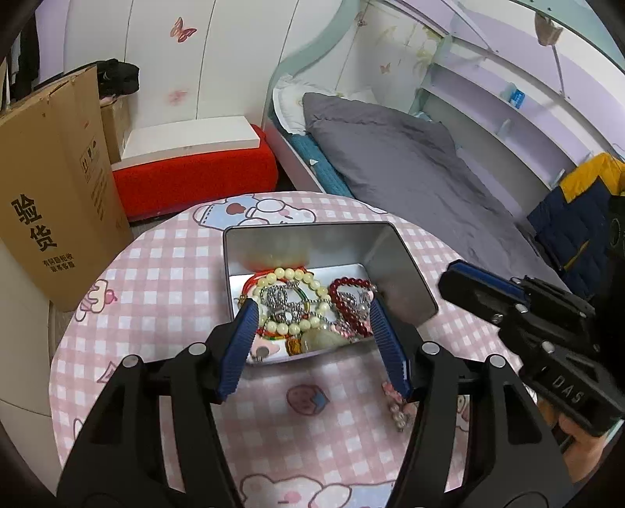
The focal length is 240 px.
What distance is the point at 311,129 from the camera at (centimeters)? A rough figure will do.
about 99 cm
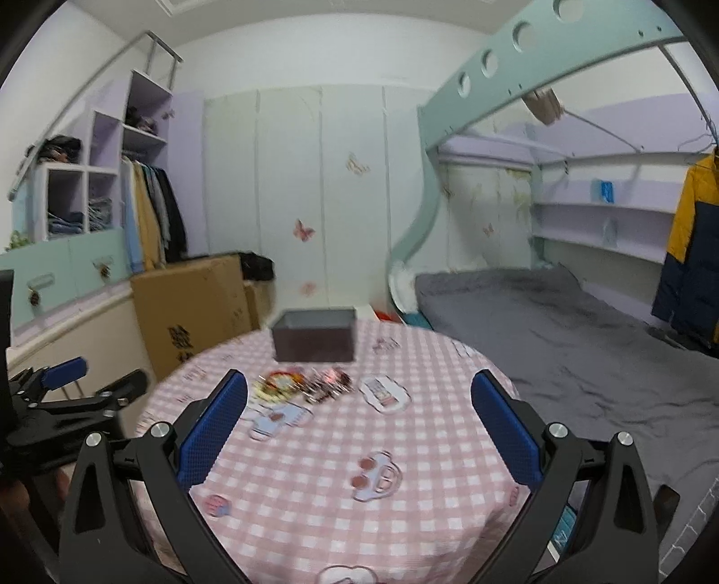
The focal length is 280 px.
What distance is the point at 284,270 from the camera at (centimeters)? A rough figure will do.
about 165 cm
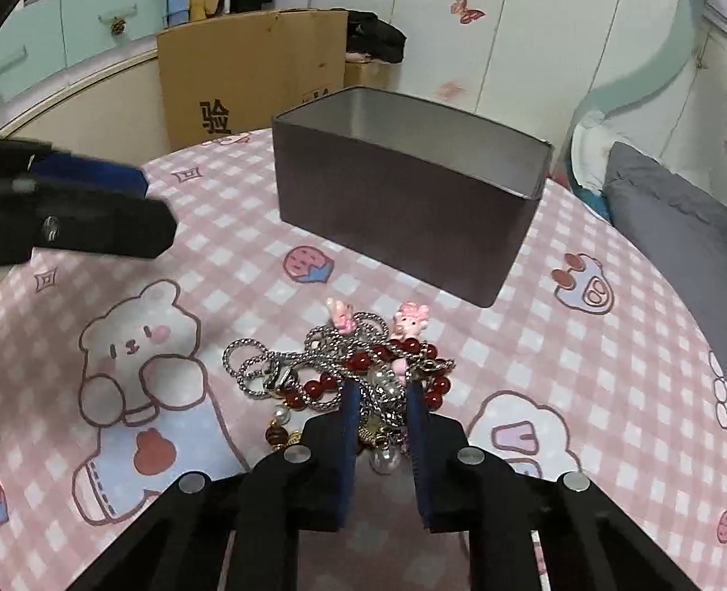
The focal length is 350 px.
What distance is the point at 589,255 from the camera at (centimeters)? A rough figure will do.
about 21 cm
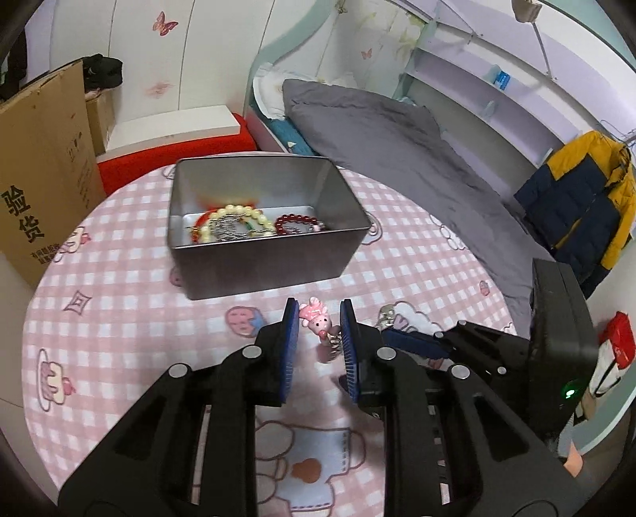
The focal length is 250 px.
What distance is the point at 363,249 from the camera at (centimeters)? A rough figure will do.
about 26 cm
